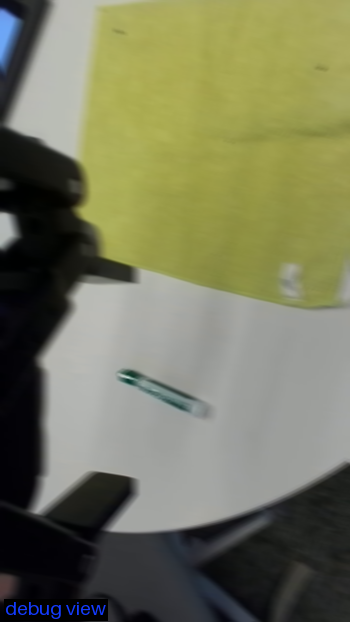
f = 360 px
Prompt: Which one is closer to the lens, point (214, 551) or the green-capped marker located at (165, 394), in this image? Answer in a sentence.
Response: The nearer one is the green-capped marker located at (165, 394).

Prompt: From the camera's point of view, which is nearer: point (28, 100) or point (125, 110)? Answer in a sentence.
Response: Point (125, 110) is closer to the camera.

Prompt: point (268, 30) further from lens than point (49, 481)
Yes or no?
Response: No.

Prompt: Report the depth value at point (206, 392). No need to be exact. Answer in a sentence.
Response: Its depth is about 0.42 m.

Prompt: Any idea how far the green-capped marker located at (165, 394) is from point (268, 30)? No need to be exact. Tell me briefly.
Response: Somewhere around 0.41 m.

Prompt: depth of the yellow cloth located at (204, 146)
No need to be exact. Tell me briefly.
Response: 0.41 m or so.

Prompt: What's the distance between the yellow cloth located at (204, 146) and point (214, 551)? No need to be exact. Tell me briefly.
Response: ~1.12 m

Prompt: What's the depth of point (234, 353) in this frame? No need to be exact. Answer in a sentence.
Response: Point (234, 353) sits about 0.40 m away.

